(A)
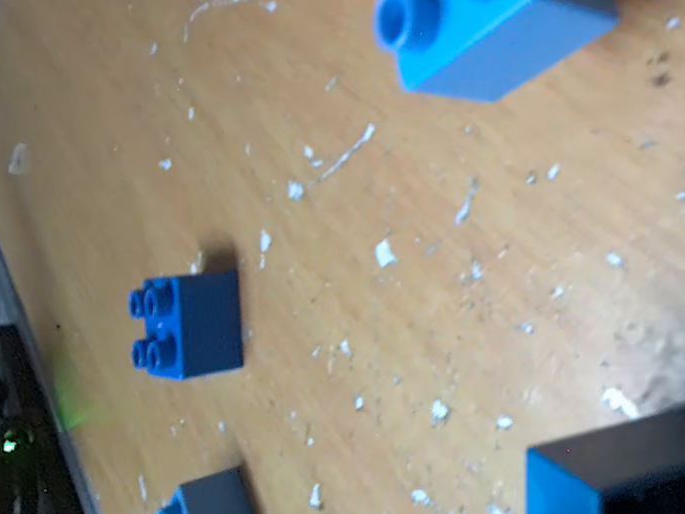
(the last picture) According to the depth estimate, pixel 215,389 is 11.1 inches from the camera.
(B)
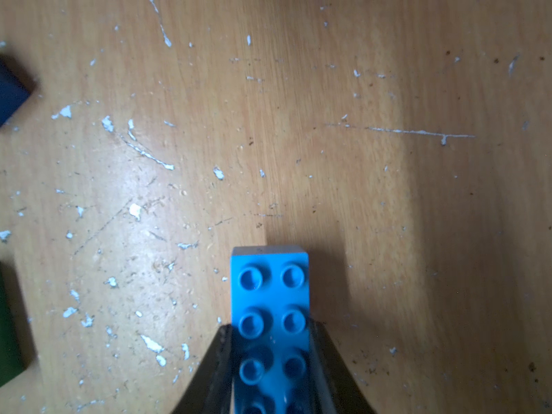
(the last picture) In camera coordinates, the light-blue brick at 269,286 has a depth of 3.5 inches.
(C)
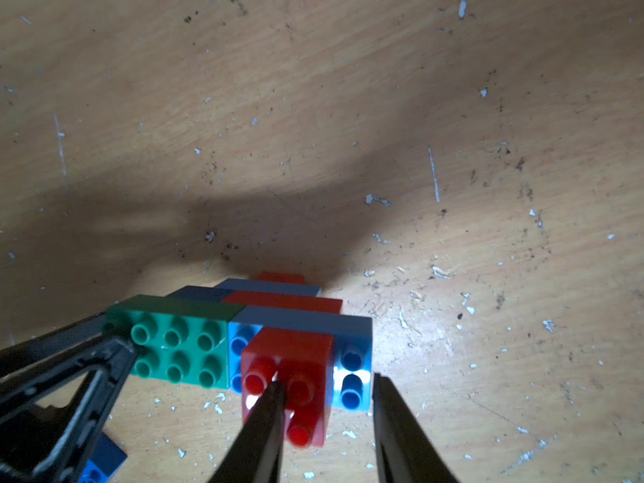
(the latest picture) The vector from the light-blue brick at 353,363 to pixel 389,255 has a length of 3.3 inches.
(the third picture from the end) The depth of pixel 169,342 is 10.2 inches.
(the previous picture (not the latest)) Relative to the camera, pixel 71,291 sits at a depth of 5.1 inches.
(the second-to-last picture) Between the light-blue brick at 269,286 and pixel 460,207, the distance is 4.7 inches.
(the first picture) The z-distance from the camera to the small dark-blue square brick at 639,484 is 3.4 inches.
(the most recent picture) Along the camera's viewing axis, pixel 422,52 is 6.2 inches out.
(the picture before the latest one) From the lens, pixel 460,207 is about 5.4 inches away.
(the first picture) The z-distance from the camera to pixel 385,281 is 7.3 inches.
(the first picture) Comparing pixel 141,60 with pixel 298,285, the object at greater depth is pixel 141,60.
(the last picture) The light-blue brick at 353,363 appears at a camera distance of 4.2 inches.
